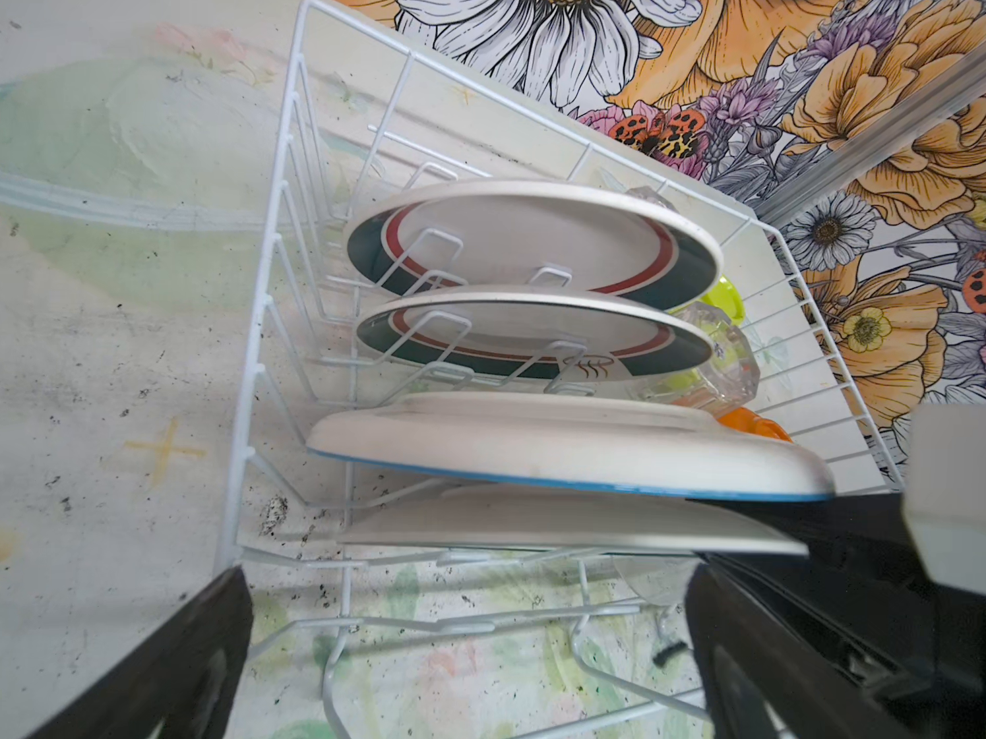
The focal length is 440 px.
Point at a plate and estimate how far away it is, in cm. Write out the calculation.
Position in the image: (630, 250)
Opposite edges: (346, 229), (720, 252)
Apparent span = √((720 − 346)² + (252 − 229)²) = 375 px
Physical span ≈ 16.1 cm
Depth = focal length × physical span / apparent span = 440 × 16.1 / 375 = 18.9 cm
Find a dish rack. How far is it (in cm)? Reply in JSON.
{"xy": [445, 111], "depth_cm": 45.6}
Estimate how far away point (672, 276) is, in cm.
21.4
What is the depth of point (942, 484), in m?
0.10
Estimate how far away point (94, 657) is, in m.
0.18
